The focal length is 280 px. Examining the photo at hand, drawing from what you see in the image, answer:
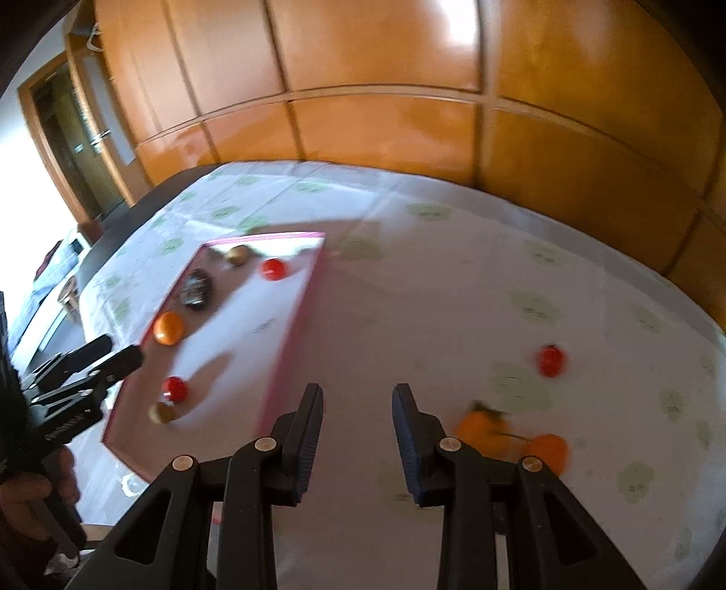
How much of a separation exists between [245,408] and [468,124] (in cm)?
47.0

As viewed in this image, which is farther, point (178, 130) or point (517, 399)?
point (178, 130)

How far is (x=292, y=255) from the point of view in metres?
0.337

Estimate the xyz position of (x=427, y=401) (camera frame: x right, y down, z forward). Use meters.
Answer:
(0.059, 0.070, 0.220)

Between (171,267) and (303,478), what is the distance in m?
0.452

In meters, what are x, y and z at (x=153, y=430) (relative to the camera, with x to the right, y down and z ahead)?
(-0.216, 0.121, 0.219)

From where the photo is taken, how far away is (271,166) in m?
0.548

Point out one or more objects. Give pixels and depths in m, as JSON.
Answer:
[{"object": "tray", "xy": [300, 318], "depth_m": 0.264}, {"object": "oranges", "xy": [488, 427], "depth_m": 0.169}, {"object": "tomato", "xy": [551, 361], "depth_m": 0.204}]

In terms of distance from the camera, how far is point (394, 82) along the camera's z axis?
0.323 m

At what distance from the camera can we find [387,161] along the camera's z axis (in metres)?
0.460

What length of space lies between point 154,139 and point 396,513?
1.448 meters

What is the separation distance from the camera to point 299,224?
381 mm

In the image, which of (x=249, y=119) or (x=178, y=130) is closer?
(x=249, y=119)

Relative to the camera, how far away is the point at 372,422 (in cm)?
21.5

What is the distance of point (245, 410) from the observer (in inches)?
8.92

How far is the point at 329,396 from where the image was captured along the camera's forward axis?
232 mm

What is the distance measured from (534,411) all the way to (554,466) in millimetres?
63

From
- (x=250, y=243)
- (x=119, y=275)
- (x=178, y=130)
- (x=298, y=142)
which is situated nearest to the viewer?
(x=250, y=243)
